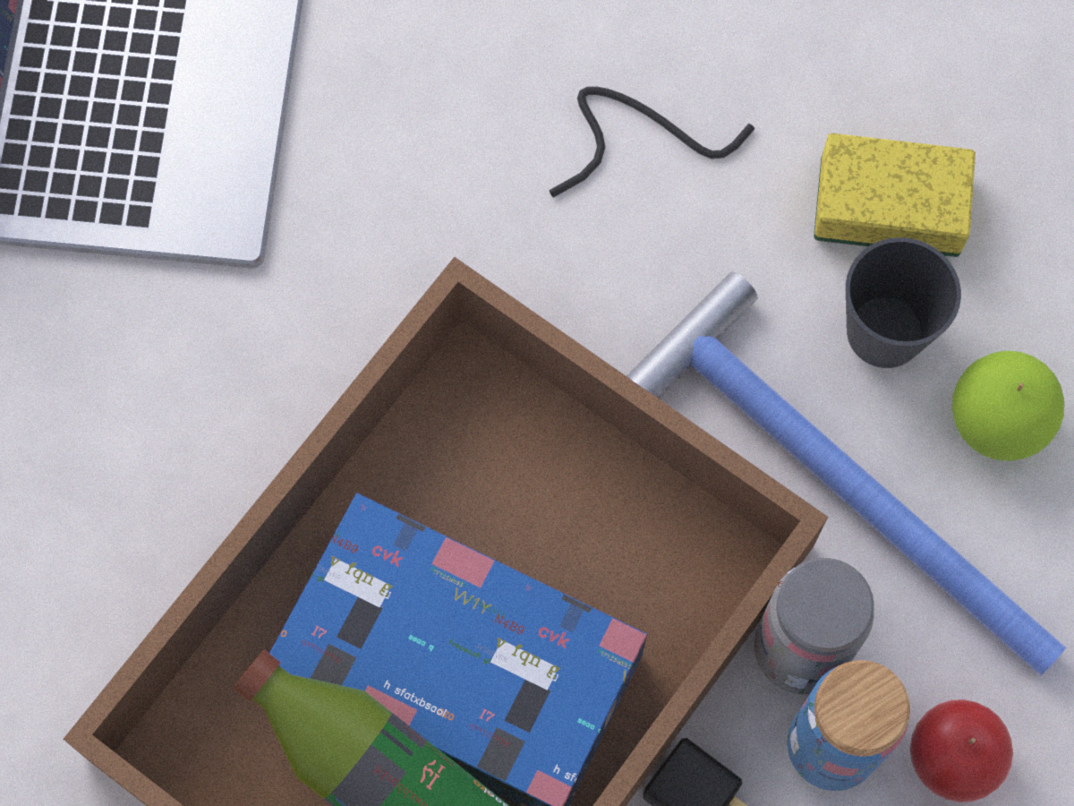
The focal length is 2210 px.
How wide is the sponge near column 894, row 192 where the fingers would close on it, in metres? Leave out the unit.
Answer: 0.07
Range to the cup, in metres? Leave out the unit.
Answer: 1.53
How much length does the sponge near column 894, row 192 have, in metres? Leave out the unit.
Answer: 0.11
